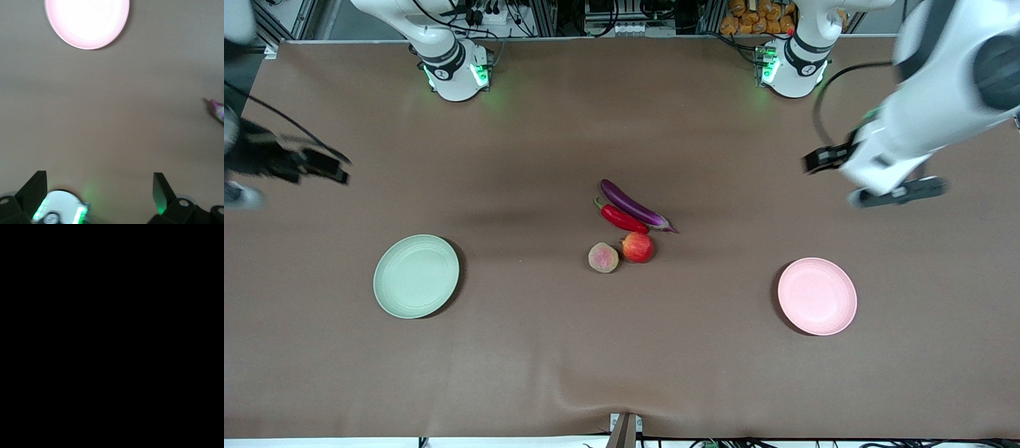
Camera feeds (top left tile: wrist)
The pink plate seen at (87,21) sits 405 millimetres from the gripper's fingertips.
